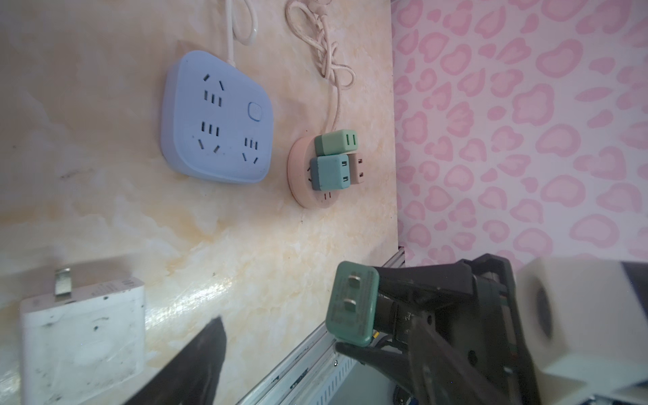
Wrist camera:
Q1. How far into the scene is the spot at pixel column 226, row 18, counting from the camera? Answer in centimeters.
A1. 21.7 cm

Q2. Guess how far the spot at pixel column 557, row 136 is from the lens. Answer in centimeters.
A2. 52.0 cm

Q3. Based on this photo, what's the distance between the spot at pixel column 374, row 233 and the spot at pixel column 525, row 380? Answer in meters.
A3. 0.430 m

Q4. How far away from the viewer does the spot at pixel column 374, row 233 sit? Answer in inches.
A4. 21.6 in

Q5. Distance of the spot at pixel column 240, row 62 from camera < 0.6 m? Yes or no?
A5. yes

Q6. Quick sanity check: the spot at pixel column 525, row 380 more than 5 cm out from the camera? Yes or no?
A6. yes

